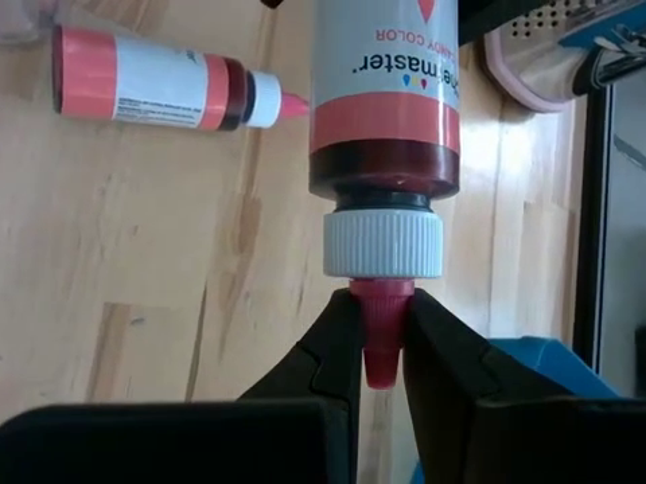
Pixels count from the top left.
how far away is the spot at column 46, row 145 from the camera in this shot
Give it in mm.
193 millimetres.
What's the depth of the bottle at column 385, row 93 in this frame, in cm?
I'd estimate 9.1 centimetres.
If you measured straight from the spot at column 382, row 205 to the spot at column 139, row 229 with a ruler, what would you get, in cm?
approx 15.2 centimetres
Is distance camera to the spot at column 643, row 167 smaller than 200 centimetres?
No
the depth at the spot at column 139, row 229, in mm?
Roughly 211 millimetres from the viewpoint.
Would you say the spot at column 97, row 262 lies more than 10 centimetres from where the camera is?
Yes
